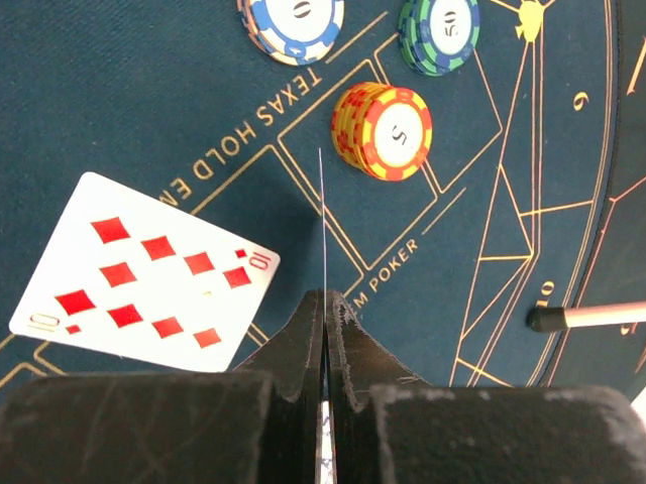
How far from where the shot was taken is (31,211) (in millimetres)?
149

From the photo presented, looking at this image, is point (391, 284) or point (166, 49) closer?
point (166, 49)

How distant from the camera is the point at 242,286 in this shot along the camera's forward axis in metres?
0.198

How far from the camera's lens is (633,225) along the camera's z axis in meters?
0.400

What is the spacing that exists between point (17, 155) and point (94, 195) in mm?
25

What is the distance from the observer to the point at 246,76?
6.90 inches

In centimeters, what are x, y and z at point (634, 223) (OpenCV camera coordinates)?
(28.9, -1.7, 39.9)

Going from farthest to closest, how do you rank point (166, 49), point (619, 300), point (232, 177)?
1. point (619, 300)
2. point (232, 177)
3. point (166, 49)

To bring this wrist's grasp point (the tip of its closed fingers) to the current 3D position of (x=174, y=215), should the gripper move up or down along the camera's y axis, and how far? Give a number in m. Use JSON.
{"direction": "up", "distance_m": 0.039}

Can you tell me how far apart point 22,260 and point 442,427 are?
0.164m

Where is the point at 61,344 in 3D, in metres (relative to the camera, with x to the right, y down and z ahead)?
(-0.098, 0.039, 0.164)

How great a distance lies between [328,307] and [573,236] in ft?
0.956

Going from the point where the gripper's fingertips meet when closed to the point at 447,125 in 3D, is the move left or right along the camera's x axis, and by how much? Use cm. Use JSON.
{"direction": "right", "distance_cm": 6.8}

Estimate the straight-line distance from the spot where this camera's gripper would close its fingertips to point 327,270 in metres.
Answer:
0.075

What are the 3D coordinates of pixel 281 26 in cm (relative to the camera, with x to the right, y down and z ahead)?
(-1.6, -8.0, 16.4)

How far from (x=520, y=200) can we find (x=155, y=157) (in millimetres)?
232

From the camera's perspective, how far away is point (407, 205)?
0.783 feet

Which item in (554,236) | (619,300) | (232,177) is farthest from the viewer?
(619,300)

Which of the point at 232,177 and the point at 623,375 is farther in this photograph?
the point at 623,375

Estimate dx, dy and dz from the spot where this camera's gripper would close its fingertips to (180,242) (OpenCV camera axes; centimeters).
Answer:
(-5.8, -2.8, 3.0)

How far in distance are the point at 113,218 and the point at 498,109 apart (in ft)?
0.707

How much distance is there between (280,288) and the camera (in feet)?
0.687

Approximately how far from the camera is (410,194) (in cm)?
23.8

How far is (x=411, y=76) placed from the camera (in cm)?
21.8

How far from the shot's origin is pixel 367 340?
99 millimetres

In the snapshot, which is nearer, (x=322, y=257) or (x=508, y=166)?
(x=322, y=257)

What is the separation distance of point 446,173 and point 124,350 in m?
0.186
